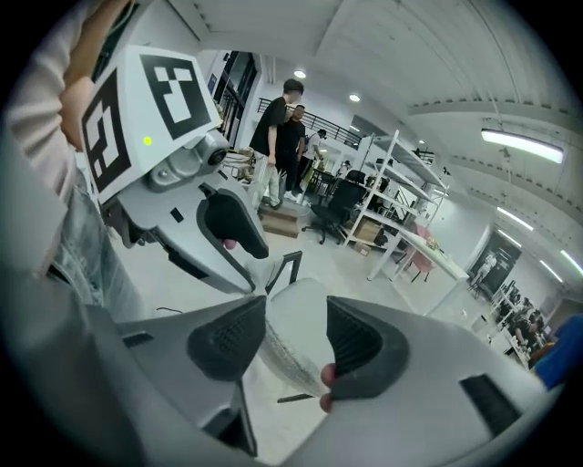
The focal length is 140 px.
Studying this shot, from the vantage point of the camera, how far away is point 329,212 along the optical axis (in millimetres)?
2175

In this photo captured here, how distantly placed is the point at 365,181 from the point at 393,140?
0.785m

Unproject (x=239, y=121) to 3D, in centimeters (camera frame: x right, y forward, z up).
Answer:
(-236.2, 492.9, 473.5)

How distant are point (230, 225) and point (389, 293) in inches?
81.97

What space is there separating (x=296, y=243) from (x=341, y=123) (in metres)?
7.640

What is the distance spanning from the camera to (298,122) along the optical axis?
2.027 meters

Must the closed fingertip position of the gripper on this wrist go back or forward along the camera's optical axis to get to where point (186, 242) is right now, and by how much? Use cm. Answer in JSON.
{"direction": "back", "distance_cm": 2.7}

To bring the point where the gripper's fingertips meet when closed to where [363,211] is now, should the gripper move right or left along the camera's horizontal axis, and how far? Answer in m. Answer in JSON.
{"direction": "right", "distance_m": 1.121}

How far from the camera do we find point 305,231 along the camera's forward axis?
2284 mm

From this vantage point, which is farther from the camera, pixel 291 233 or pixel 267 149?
pixel 291 233

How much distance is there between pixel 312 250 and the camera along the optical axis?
6.104 ft

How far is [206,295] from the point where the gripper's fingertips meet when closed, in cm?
108.4

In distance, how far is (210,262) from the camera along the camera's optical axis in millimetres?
91

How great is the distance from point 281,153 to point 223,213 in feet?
7.660

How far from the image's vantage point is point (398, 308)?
4.201 feet

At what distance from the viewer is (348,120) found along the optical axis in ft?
19.521

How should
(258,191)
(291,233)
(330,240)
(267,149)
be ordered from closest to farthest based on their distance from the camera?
1. (267,149)
2. (258,191)
3. (291,233)
4. (330,240)

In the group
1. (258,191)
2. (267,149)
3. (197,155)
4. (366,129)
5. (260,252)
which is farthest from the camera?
(366,129)

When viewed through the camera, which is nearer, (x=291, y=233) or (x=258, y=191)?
(x=258, y=191)

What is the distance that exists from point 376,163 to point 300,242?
5.710 feet

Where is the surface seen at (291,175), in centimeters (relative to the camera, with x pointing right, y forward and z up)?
(-3.0, 231.0, 93.7)

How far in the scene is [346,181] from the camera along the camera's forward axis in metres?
2.210

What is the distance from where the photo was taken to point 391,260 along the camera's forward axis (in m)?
2.394

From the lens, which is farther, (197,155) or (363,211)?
(363,211)

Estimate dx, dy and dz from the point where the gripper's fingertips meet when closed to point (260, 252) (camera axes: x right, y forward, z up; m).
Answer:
(-0.034, 0.063, 0.024)

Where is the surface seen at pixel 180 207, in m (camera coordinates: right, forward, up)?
(-0.080, 0.082, 0.016)

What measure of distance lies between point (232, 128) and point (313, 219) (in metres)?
5.220
